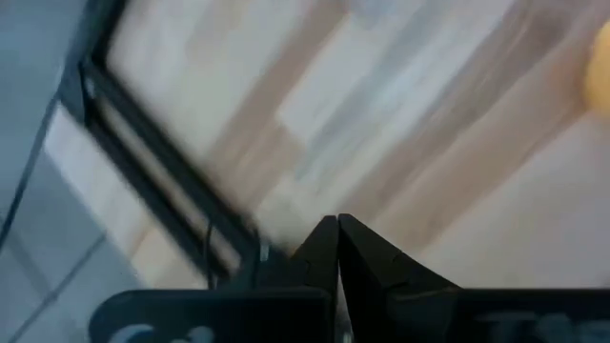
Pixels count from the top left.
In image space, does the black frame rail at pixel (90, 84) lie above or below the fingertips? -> Above.
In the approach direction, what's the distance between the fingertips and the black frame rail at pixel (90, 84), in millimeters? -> 280 millimeters.
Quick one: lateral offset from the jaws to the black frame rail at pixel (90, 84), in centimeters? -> 27 centimeters left.
